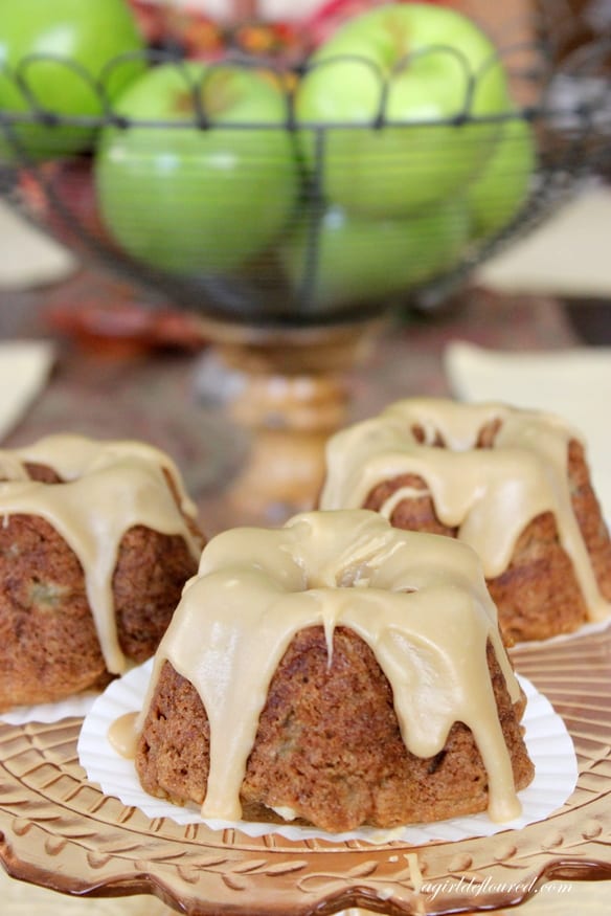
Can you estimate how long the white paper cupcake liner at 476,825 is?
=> 117 mm
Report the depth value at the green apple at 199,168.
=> 617 mm
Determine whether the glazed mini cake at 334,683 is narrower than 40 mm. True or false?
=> false
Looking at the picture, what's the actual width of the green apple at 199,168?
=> 77 mm
